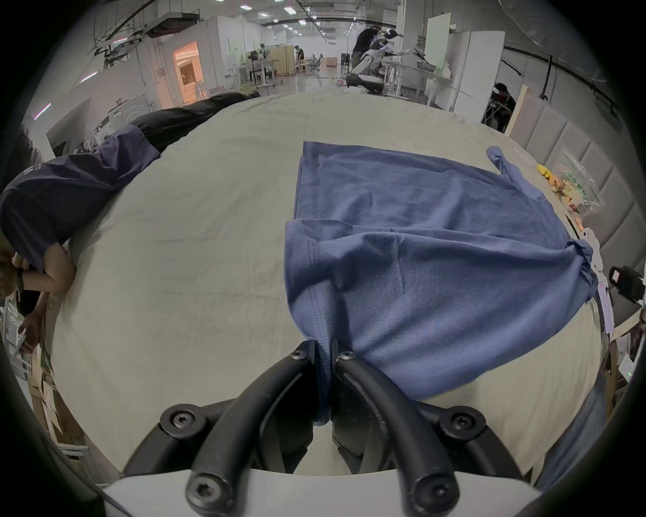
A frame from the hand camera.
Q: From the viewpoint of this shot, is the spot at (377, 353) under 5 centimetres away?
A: no
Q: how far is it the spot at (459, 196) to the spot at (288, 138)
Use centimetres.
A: I get 31.0 centimetres.
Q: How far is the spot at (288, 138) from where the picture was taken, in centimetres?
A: It's 31.1 centimetres away.
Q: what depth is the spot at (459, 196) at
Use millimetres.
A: That's 226 millimetres.
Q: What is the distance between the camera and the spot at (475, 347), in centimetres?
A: About 11.1 centimetres from the camera.
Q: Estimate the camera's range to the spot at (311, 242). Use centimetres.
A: About 14.1 centimetres.
